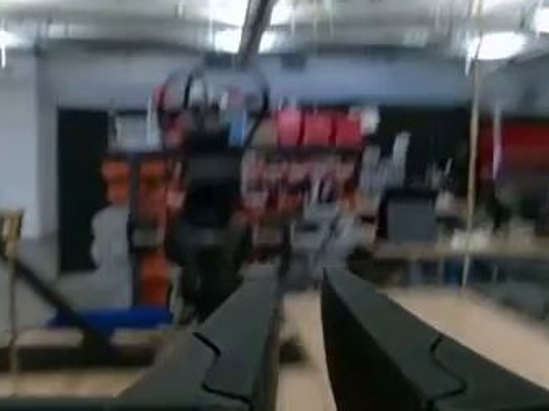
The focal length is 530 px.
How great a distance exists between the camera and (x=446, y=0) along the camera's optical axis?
162.01 inches

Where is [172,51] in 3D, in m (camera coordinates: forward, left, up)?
(4.584, 0.894, 1.347)

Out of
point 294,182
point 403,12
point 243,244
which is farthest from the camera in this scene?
point 403,12

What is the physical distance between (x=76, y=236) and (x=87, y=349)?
135.08 inches

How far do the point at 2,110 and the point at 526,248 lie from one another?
4262 mm

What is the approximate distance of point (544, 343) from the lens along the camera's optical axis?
42.3cm

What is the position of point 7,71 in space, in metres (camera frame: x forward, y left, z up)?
(4.557, 2.371, 1.191)

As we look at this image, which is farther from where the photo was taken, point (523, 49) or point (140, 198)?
point (523, 49)

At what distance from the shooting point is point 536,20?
164.87 inches

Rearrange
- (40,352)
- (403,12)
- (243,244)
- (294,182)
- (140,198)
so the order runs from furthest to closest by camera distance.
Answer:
(403,12) > (140,198) > (294,182) > (40,352) > (243,244)

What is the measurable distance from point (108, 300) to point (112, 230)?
1.320 feet

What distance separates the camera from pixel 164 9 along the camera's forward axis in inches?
165.28

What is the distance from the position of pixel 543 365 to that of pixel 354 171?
2107mm

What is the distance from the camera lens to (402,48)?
14.815 feet

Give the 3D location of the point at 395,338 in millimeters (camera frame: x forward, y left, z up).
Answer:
(75, -17, -18)

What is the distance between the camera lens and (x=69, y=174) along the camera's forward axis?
3.994 meters

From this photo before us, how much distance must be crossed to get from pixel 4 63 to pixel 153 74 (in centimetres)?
134.3

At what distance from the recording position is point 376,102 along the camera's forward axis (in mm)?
4495

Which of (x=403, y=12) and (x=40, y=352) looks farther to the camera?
(x=403, y=12)

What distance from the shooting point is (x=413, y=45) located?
4509 millimetres

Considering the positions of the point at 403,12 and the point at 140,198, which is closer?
the point at 140,198

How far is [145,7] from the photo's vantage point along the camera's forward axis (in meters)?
4.175

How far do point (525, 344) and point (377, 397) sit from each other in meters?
0.398
